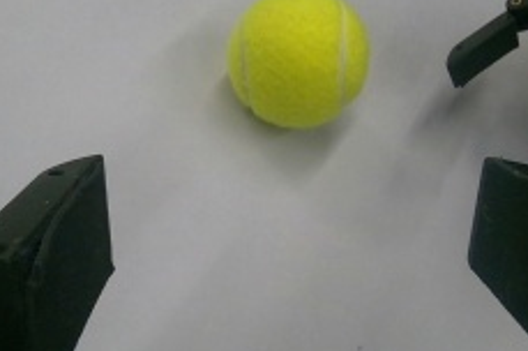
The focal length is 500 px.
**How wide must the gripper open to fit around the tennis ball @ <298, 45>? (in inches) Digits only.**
2.4

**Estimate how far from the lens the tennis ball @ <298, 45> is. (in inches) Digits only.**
8.2

